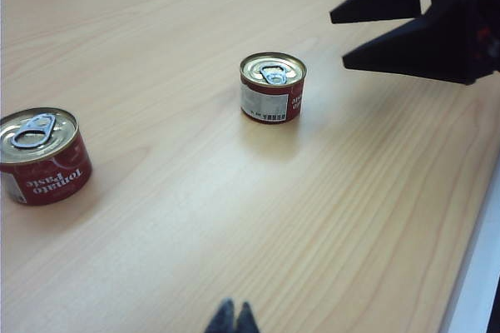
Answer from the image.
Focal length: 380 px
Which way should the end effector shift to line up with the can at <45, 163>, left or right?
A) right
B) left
B) left
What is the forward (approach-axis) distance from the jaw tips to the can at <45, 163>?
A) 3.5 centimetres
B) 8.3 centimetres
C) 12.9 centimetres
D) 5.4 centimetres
C) 12.9 centimetres
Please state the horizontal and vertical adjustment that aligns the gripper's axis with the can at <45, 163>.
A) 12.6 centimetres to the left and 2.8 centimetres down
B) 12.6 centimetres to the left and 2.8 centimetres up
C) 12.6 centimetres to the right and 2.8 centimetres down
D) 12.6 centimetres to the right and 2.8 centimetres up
A) 12.6 centimetres to the left and 2.8 centimetres down
